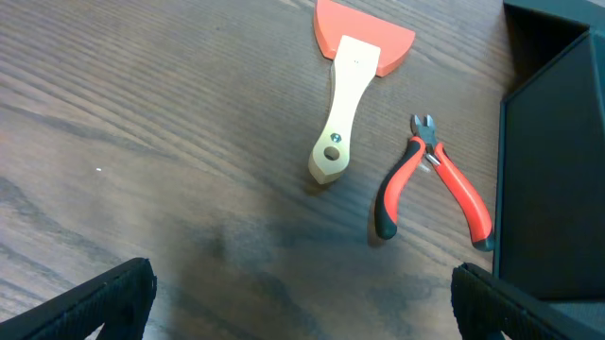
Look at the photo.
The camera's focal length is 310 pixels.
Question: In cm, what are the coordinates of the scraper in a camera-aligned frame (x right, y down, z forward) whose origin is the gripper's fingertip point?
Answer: [2.8, -8.9, 12.5]

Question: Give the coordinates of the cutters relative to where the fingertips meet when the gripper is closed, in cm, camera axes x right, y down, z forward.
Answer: [10.7, -2.7, 12.3]

